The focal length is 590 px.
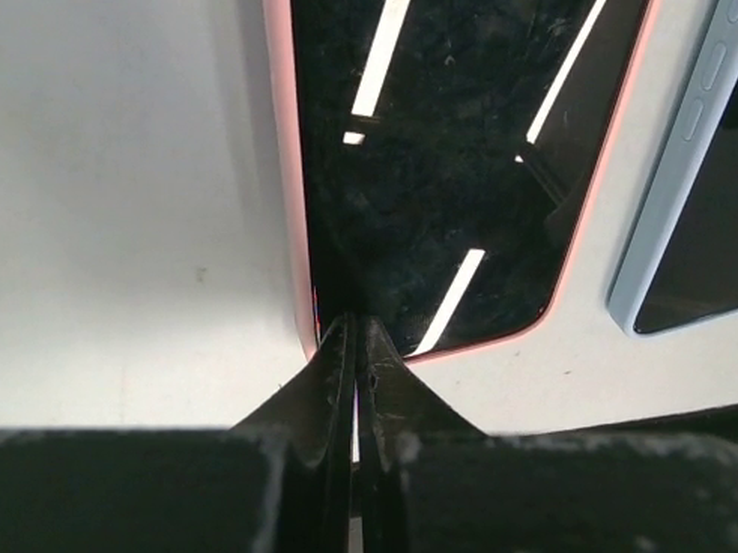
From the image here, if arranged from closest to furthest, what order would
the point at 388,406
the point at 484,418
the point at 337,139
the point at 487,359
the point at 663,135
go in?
the point at 388,406
the point at 337,139
the point at 663,135
the point at 487,359
the point at 484,418

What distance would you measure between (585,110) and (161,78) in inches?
3.39

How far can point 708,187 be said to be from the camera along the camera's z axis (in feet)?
0.520

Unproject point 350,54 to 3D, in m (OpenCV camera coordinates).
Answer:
(-0.003, -0.038, 0.099)

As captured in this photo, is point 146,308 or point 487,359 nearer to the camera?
point 146,308

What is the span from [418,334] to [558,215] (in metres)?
0.047

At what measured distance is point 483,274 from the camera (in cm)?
15.0

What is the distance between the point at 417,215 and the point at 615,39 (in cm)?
5.3

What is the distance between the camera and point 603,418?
27.0cm

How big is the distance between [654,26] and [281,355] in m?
0.124

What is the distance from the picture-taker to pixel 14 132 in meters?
0.102

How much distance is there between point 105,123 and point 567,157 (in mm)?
96

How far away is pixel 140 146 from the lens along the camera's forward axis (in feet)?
0.364

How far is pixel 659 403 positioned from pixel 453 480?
11.18 inches

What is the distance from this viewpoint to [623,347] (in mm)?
229

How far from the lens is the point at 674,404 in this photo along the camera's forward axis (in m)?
0.287

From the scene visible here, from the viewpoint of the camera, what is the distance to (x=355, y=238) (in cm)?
12.8

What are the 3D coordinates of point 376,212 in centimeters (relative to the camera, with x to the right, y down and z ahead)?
(0.2, -1.4, 12.5)

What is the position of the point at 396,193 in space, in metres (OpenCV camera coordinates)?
(0.006, -0.018, 0.123)

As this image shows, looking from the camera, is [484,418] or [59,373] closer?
[59,373]

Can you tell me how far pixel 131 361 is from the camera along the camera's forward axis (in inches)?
5.87

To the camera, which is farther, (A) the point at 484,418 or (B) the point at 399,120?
(A) the point at 484,418

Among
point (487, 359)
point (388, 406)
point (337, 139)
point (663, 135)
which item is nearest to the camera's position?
point (388, 406)
